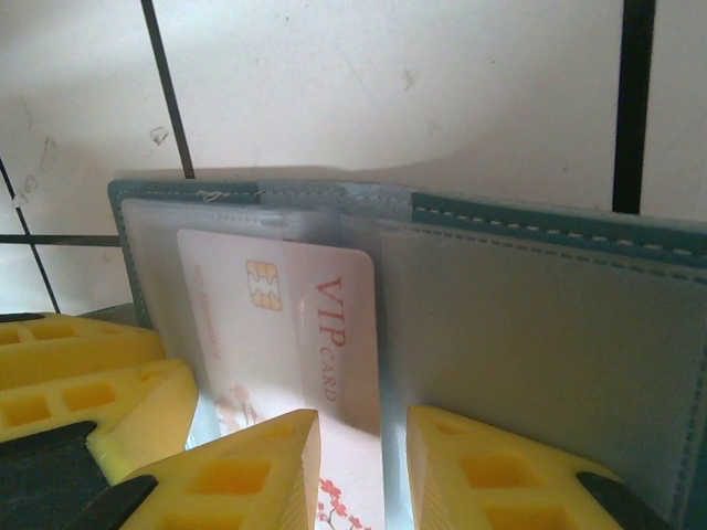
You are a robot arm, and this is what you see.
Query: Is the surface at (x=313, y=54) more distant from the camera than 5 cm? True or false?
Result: true
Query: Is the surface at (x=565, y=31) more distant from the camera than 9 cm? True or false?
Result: false
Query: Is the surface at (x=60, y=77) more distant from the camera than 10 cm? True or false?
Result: true
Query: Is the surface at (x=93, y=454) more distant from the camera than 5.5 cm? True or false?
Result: true
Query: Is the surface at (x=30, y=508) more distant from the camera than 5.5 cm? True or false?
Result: true
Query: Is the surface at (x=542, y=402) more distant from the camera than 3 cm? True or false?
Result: true
